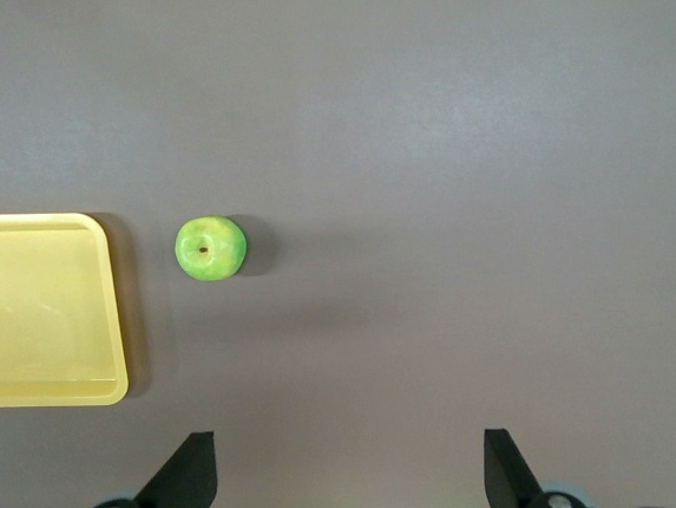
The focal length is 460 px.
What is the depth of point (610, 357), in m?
0.629
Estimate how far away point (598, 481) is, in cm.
67.2
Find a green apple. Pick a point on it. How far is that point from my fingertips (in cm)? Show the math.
Where the fingertips would meet: at (350, 438), depth ≈ 16.4 cm
Green apple: at (210, 243), depth ≈ 53.4 cm
Forward = object depth - fingertip depth = 53.4 - 16.4 = 37.0 cm
Right of the fingertips ≈ -18.8 cm
Down from the fingertips ≈ -9.3 cm
Total distance = √(forward² + right² + down²) = √(37.0² + (-18.8)² + (-9.3)²) = 42.5 cm
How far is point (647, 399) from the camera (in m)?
0.642
